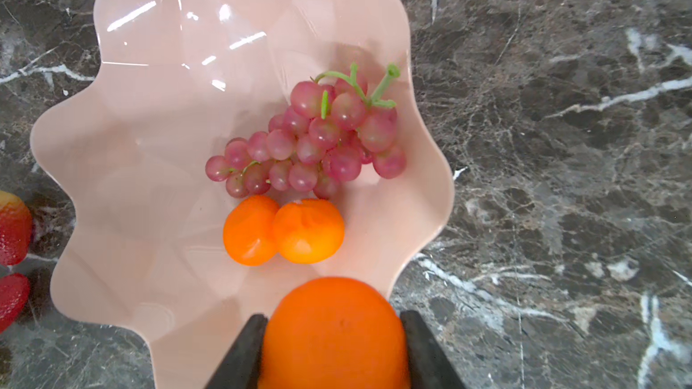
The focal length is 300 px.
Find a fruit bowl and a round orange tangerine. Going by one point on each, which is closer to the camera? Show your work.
Fruit bowl: pixel (208, 47), depth: about 21.7 cm
Round orange tangerine: pixel (247, 230), depth: about 19.3 cm
Depths: 19.3 < 21.7
Closer to the camera: round orange tangerine
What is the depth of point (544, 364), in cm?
19.1
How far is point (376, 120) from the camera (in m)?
0.152
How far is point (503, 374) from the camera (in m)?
0.195
